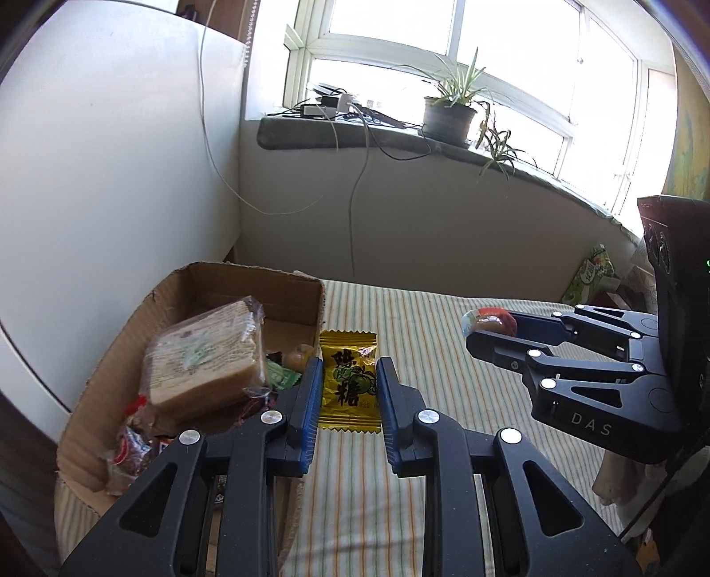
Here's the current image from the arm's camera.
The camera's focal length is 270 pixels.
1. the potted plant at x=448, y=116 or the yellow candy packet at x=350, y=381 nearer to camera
The yellow candy packet.
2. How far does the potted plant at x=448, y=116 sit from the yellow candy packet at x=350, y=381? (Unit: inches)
27 inches.
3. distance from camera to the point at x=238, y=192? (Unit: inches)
24 inches.
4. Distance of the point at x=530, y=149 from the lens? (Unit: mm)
1198 millimeters.
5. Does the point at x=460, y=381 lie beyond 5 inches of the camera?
Yes.
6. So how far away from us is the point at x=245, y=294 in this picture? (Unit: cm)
29 centimeters.
